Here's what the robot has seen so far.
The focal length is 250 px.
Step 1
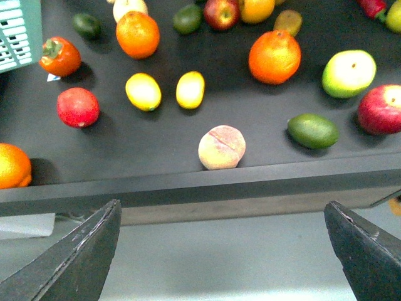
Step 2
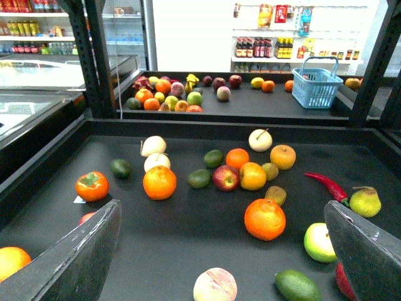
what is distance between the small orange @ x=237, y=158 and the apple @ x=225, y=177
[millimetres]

104 millimeters

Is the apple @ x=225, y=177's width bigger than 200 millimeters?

no

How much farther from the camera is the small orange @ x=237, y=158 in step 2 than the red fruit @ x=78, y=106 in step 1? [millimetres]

361 millimeters

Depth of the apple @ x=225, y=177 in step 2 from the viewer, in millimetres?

743 millimeters

